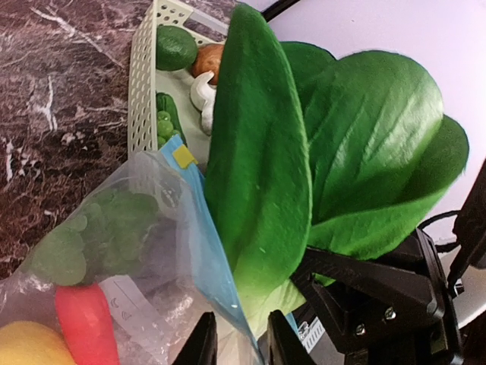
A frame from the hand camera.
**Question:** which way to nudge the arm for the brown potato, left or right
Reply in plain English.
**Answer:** Left, as far as I can tell.

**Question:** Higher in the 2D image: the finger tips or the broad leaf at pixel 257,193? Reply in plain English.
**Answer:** In the 2D image, the broad leaf at pixel 257,193 appears higher than the finger tips.

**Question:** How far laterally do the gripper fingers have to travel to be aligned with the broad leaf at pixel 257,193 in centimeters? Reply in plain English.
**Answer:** 0.5 cm right or so.

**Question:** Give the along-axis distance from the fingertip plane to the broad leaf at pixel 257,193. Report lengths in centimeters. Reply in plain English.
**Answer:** Estimated 2.8 cm.

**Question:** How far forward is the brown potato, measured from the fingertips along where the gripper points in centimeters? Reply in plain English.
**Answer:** Roughly 34.9 cm ahead of the tips.

